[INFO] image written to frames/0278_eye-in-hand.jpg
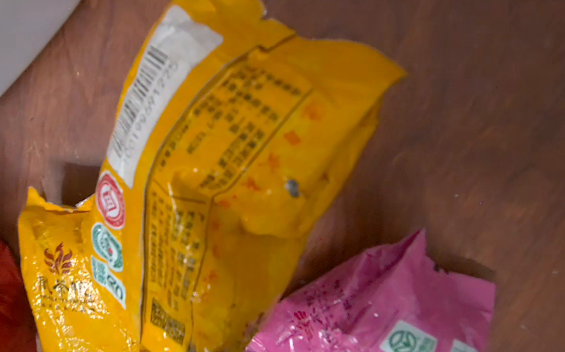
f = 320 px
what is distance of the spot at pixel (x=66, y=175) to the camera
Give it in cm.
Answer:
About 14 centimetres.
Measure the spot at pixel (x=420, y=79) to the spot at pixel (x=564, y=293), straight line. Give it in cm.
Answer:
About 9 centimetres.
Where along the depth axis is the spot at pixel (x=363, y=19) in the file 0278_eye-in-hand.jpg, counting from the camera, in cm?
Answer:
About 12 centimetres.
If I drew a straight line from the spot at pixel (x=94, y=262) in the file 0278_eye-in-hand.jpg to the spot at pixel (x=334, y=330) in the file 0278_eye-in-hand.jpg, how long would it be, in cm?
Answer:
About 8 centimetres.
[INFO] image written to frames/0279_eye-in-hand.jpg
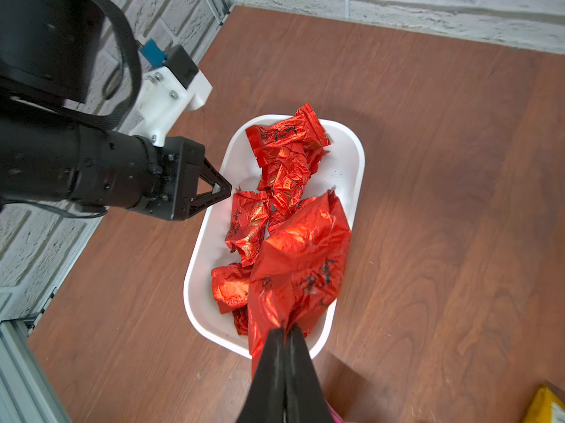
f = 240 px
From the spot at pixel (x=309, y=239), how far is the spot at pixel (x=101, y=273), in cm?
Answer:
About 43 centimetres.
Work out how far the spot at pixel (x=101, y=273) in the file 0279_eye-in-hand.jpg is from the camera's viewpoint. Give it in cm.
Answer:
About 40 centimetres.
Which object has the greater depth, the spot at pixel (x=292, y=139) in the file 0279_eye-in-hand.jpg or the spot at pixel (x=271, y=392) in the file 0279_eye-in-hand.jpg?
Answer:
The spot at pixel (x=292, y=139) in the file 0279_eye-in-hand.jpg.
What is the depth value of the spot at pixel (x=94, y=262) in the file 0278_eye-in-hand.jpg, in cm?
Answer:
About 10 centimetres.
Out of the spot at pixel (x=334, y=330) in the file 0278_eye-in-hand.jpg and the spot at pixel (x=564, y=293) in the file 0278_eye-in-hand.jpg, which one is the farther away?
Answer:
The spot at pixel (x=564, y=293) in the file 0278_eye-in-hand.jpg.
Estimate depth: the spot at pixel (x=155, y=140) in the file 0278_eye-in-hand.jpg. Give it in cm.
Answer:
About 7 centimetres.
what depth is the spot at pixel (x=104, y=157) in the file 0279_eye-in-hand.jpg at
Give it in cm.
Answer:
About 17 centimetres.
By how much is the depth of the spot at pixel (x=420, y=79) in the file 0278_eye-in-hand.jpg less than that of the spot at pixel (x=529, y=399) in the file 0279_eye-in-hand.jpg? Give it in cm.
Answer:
8 centimetres.
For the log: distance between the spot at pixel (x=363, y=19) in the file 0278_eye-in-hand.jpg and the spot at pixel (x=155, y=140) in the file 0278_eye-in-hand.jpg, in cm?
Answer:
About 9 centimetres.
